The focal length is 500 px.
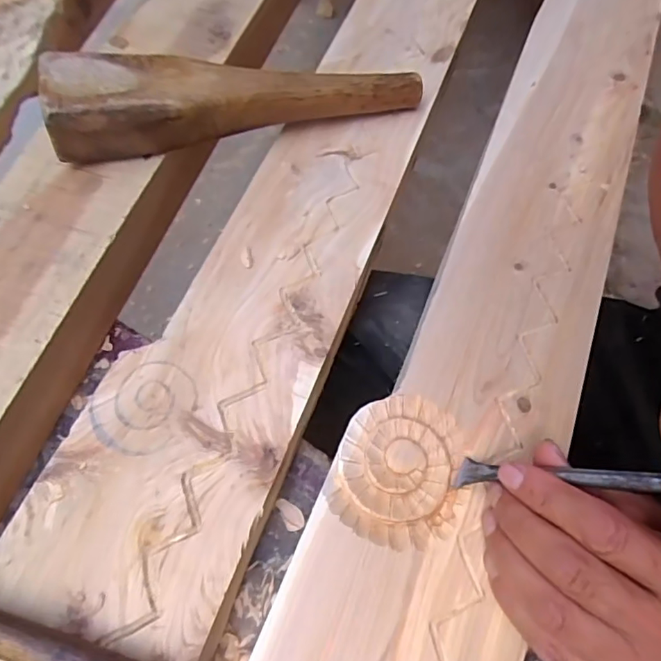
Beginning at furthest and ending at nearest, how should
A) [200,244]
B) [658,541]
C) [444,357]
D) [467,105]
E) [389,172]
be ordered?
[467,105] > [200,244] > [389,172] > [444,357] > [658,541]

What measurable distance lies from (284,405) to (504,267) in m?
0.179

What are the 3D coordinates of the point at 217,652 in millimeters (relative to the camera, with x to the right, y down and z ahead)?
(-62, 177, 275)

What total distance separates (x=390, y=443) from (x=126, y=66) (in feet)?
1.008

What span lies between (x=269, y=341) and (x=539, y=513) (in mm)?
175

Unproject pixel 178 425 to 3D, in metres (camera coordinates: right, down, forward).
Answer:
(-0.087, 0.054, 0.286)

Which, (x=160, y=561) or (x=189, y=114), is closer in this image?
(x=160, y=561)

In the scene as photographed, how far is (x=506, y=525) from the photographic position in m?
0.239

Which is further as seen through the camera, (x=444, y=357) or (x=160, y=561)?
(x=444, y=357)

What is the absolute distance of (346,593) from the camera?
0.805ft

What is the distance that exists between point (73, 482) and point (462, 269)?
270 millimetres

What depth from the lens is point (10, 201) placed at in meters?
0.342

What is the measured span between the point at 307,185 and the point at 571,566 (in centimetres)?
29.4

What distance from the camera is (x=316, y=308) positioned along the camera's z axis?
32.6 cm

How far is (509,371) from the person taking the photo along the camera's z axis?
0.309 m

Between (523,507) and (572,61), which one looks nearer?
(523,507)

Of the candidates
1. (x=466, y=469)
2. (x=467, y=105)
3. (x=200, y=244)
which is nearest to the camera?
(x=466, y=469)

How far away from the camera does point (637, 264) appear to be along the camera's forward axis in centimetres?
115.4

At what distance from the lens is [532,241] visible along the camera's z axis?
1.174 feet

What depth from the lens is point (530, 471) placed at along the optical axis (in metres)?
0.238

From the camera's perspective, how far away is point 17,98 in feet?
1.402

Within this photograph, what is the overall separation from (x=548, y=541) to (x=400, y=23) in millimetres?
473

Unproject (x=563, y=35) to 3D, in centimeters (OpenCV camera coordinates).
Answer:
(23.0, -29.1, 49.4)
